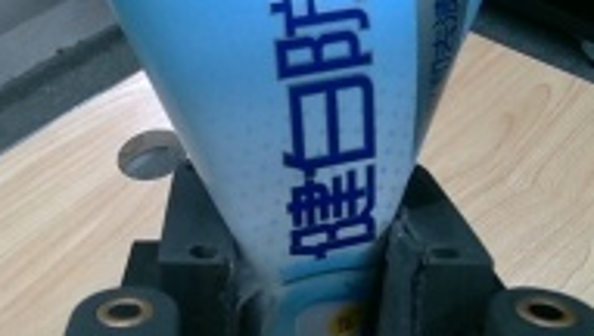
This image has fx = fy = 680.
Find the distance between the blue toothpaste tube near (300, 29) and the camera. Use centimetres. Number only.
7.2
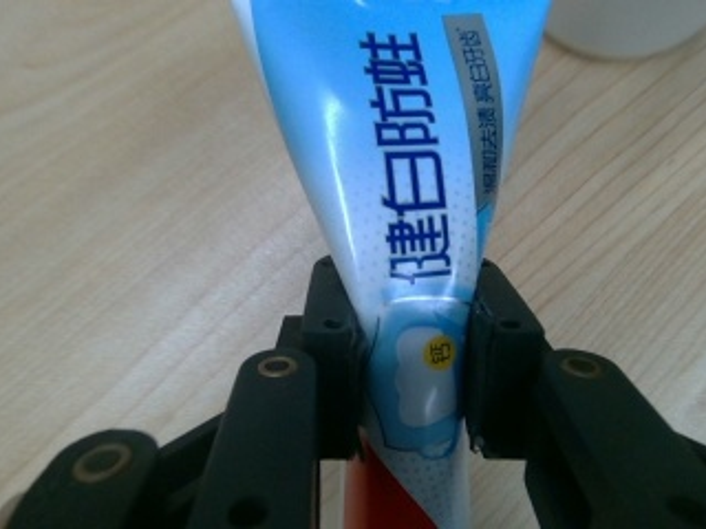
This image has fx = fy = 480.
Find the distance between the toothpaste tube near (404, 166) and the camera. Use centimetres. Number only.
7.6
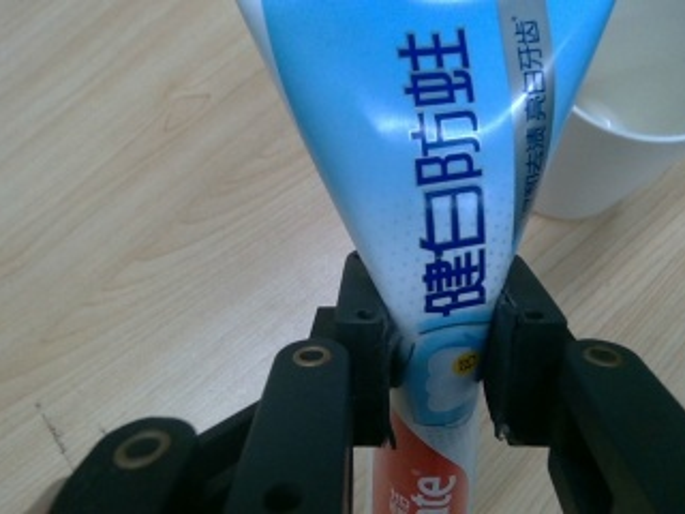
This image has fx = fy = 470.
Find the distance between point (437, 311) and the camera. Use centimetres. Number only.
8.2
